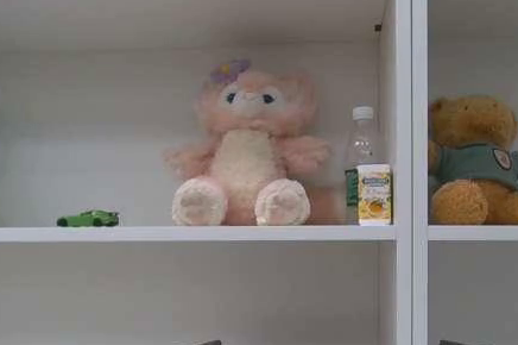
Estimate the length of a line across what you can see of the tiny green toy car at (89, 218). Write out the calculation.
Real span ≈ 8.1 cm
Edges: (58, 218), (119, 218)
Span in the image = 119 − 58 = 61 px
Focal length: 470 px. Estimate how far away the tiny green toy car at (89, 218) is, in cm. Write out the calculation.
Distance = focal length × real span / span in the image = 470 × 8.1 / 61 = 62.4 cm
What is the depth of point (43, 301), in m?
0.85
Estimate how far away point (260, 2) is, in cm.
67.1
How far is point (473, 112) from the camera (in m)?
0.70
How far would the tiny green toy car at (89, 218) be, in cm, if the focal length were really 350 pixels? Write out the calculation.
Distance = focal length × real span / span in the image = 350 × 8.1 / 61 = 46.5 cm
